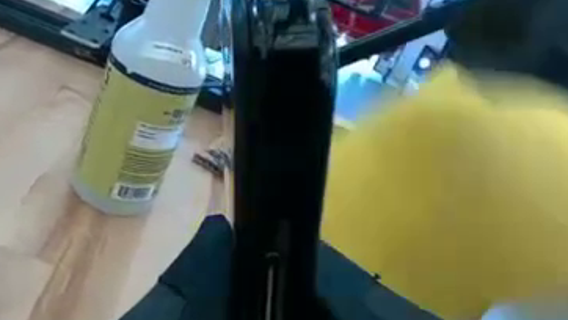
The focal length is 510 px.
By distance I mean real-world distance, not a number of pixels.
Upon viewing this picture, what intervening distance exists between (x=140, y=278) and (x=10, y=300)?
3.43 inches

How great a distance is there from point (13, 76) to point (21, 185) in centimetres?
19.1

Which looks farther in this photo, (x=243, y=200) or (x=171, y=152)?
(x=171, y=152)

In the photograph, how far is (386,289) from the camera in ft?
0.246

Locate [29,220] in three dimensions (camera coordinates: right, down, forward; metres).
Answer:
(-0.176, 0.042, 0.328)

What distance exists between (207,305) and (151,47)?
287 mm

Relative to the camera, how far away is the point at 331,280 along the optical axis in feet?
0.255

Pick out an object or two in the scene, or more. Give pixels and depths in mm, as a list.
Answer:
- black smartphone [273, 104]: 67 mm

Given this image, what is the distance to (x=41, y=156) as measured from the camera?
39.6 centimetres

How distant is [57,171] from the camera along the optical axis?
0.388 metres

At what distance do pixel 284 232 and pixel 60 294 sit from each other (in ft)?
0.873

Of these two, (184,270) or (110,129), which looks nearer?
(184,270)

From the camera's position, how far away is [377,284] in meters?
0.077

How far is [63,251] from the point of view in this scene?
320 mm

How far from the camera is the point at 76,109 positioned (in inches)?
19.19

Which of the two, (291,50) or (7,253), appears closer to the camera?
(291,50)

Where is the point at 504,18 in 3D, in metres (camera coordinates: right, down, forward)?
(0.091, -0.060, 0.227)

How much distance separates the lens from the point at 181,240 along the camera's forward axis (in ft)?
1.270
